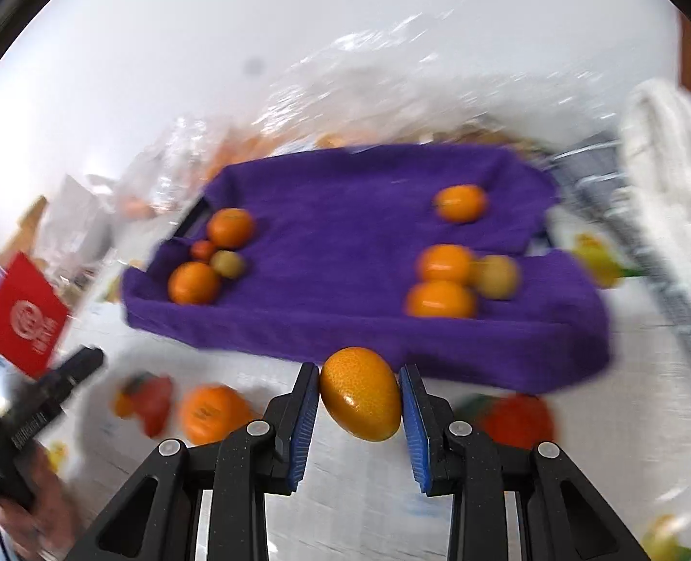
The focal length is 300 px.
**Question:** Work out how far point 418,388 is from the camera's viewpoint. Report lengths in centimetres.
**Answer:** roughly 9.4 centimetres

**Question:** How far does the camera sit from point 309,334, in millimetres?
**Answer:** roughly 161 millimetres

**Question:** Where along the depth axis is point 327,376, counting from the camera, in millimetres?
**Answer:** roughly 104 millimetres

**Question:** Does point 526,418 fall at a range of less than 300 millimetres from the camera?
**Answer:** yes

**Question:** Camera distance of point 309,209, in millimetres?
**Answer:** roughly 281 millimetres

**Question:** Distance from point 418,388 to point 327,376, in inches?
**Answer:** roughly 1.3 inches

